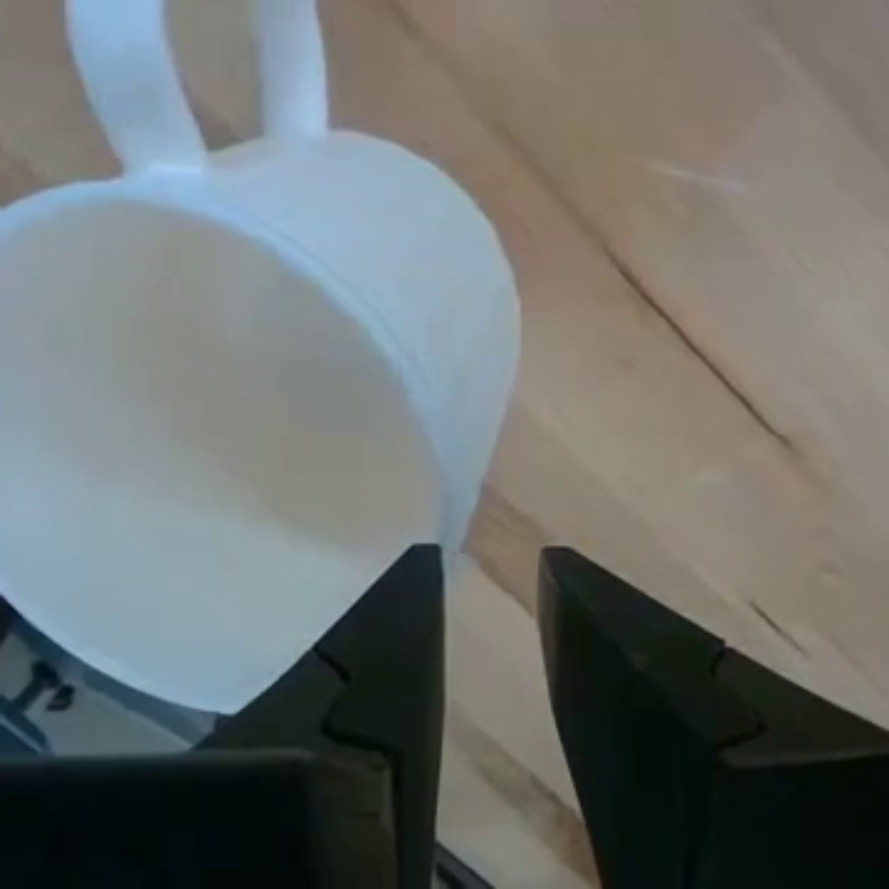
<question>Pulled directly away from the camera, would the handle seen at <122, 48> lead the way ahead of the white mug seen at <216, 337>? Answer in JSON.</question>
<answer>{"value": "no"}</answer>
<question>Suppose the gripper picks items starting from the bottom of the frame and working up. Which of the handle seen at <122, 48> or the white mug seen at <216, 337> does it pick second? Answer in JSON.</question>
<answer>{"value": "the handle"}</answer>
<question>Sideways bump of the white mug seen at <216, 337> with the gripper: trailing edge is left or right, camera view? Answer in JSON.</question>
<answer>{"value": "right"}</answer>
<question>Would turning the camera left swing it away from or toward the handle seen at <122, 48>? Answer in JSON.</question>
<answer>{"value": "toward"}</answer>
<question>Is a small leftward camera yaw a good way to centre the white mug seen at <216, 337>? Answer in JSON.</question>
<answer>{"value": "yes"}</answer>
